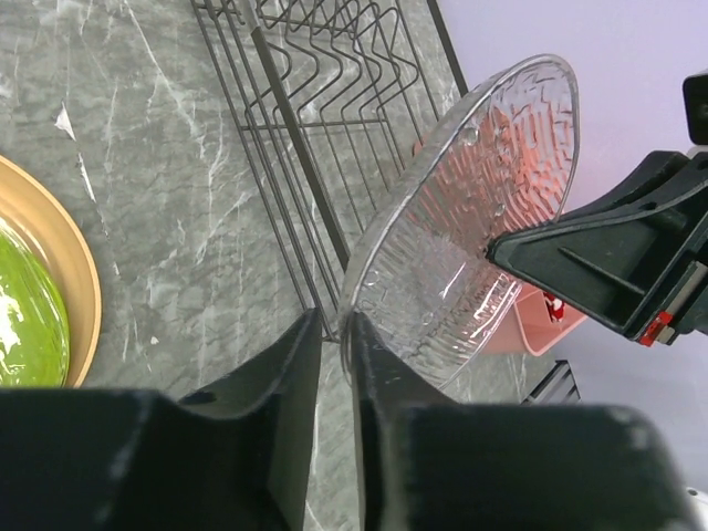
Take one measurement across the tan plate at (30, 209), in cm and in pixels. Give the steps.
Actual size ≈ 11.5 cm
Edges: (20, 169), (92, 356)
Size in the image = √((92 - 20)² + (356 - 169)²) = 200 px
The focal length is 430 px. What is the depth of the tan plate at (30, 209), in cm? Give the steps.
Distance from the camera = focal length × actual size / size in the image = 430 × 11.5 / 200 = 24.7 cm
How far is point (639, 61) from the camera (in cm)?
58.0
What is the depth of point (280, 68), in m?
0.438
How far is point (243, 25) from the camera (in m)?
0.418
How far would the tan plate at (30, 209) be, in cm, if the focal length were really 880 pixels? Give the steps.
Distance from the camera = focal length × actual size / size in the image = 880 × 11.5 / 200 = 50.6 cm
